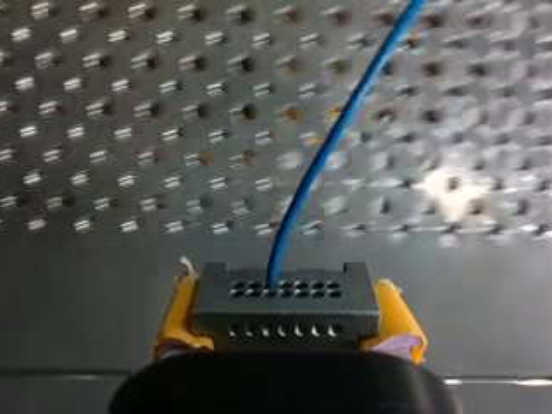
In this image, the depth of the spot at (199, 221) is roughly 9.0in.
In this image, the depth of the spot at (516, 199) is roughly 9.1in.
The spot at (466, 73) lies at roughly 8.8in from the camera.
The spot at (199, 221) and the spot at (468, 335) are 5.2in apart.
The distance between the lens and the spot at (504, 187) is 9.0in.
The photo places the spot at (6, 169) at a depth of 8.8in.
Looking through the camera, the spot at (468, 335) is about 9.3in away.
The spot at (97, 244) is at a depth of 9.0in.
